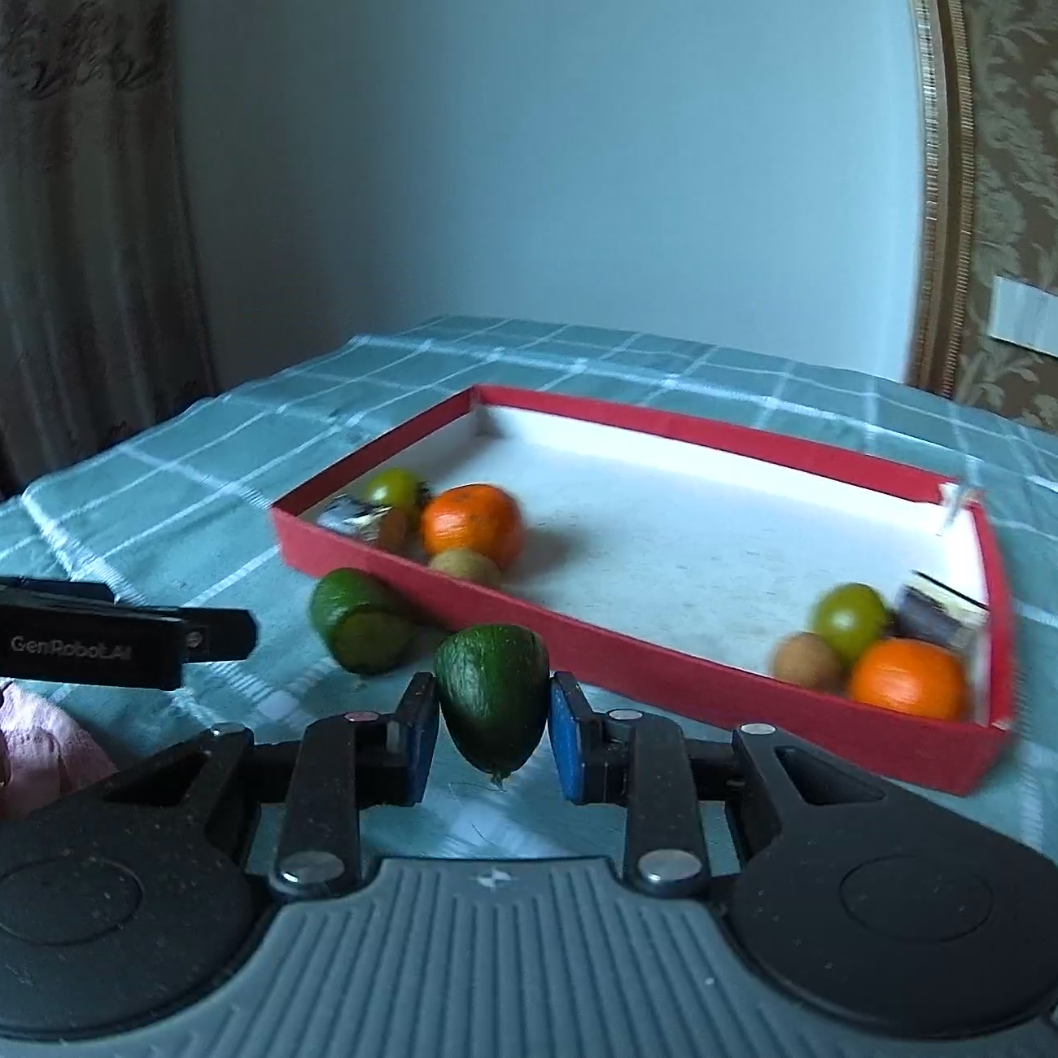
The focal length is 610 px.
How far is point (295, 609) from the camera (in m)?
0.261
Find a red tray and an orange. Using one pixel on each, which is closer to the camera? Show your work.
Red tray: at (690, 534), depth: about 29.2 cm
Orange: at (478, 519), depth: about 25.7 cm
Comparison: 25.7 < 29.2
Answer: orange
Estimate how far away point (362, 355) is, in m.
0.634
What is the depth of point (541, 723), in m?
0.130
